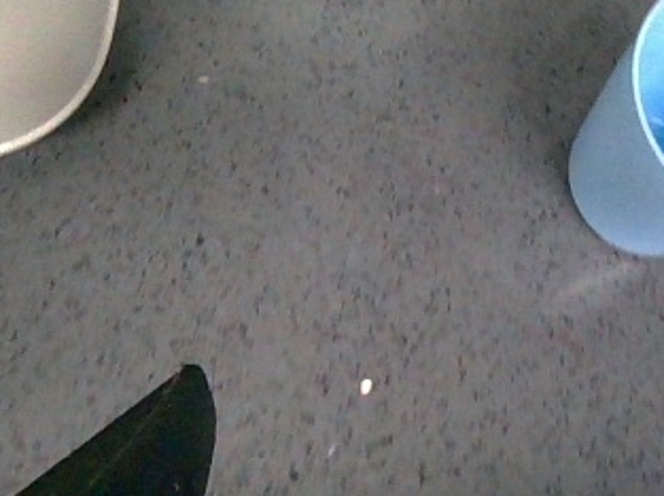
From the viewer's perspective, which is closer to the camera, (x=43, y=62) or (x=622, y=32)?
(x=43, y=62)

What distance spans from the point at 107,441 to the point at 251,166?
7.78 inches

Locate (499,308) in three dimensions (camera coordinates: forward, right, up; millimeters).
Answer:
(276, 55, -20)

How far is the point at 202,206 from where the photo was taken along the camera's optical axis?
0.28 meters

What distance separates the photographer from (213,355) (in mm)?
265

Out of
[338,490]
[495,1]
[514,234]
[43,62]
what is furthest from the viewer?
[495,1]

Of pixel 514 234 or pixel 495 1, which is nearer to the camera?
pixel 514 234

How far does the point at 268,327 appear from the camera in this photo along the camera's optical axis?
0.27 metres

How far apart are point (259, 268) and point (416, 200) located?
0.184 ft

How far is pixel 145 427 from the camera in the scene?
91 mm

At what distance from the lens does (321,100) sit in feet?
0.95

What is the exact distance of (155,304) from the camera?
268mm

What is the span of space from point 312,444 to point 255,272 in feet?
0.18

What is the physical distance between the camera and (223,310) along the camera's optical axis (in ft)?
0.88

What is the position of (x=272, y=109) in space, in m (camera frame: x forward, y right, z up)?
(0.287, -0.019, 0.046)

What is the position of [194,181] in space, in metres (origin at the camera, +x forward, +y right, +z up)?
(0.279, -0.043, 0.021)

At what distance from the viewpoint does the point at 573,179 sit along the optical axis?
27.5 centimetres

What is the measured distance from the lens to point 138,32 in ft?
0.95

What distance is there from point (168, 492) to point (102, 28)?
0.654ft

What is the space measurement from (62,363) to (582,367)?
6.32 inches

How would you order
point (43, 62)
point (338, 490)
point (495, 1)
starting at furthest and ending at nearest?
point (495, 1) > point (338, 490) > point (43, 62)
